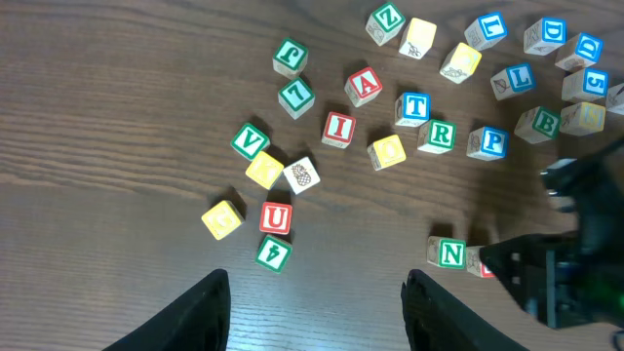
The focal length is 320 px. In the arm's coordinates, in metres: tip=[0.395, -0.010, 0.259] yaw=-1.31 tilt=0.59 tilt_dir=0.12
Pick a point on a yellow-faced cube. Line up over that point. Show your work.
Yellow-faced cube: pixel (265, 169)
Where the gripper would land: (290, 235)
Error right in the image ≈ -0.028 m
Error up in the image ≈ 0.070 m
Image right, in the arm's axes = (cos(yaw), sin(yaw)) = (cos(-1.31), sin(-1.31)) = (0.258, -0.966)
Image up, in the arm's axes = (-sin(yaw), cos(yaw)) = (0.966, 0.258)
Move = error right · image right + error up · image up = -0.028 · (0.258, -0.966) + 0.070 · (0.966, 0.258) = (0.060, 0.045) m
New position = tip + move = (0.395, -0.010) + (0.060, 0.045) = (0.455, 0.035) m
Distance to move = √(0.060² + 0.045²) = 0.075 m
Lined up to begin with (within 0.02 m)? 0.075 ≥ 0.02, so no
